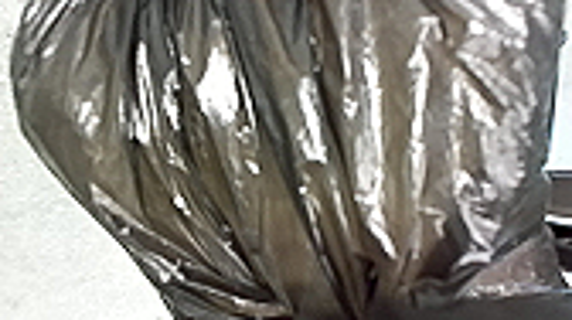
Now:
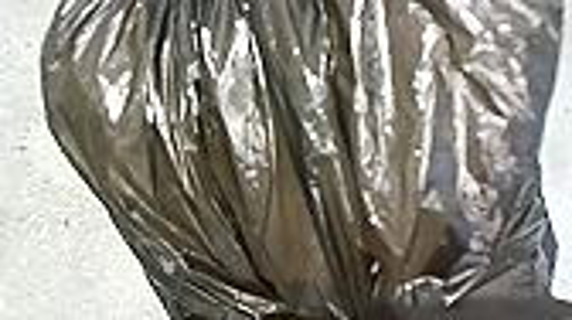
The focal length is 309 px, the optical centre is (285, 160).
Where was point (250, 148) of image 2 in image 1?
moved
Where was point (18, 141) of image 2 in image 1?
out of view
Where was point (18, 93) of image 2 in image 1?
out of view
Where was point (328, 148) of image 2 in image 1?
moved
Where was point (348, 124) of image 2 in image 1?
moved
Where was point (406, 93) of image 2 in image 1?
moved
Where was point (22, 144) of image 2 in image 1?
out of view
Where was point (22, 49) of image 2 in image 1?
out of view
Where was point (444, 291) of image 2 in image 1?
moved
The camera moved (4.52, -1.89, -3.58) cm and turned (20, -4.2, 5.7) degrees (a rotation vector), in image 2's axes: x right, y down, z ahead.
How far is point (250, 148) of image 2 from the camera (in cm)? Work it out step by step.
Match in image 1: it moved, so can't triangulate
Estimated depth ≈ 12.9 cm
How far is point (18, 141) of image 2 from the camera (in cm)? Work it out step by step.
Match in image 1: out of view, so can't triangulate
Estimated depth ≈ 63.0 cm
